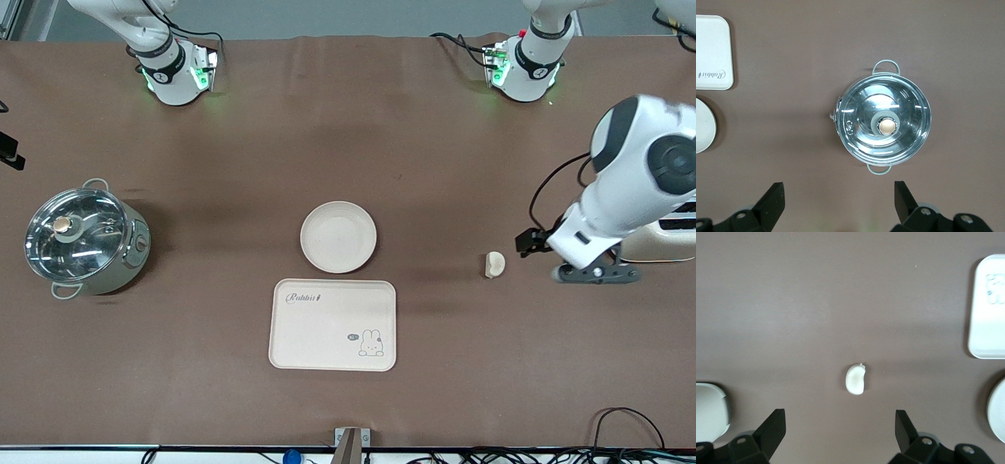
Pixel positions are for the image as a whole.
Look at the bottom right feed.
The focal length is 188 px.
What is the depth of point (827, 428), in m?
0.454
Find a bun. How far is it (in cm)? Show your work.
Location: (855, 379)
Edge pixels: (854, 394), (856, 364)
Apparent span = √((856 - 854)² + (394 - 364)²) = 30 px
Real span ≈ 6.8 cm
Depth = focal length × real span / apparent span = 188 × 6.8 / 30 = 42.6 cm
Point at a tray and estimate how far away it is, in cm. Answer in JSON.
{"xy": [988, 309], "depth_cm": 41.2}
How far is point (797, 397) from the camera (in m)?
0.442
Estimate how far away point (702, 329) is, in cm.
41.8
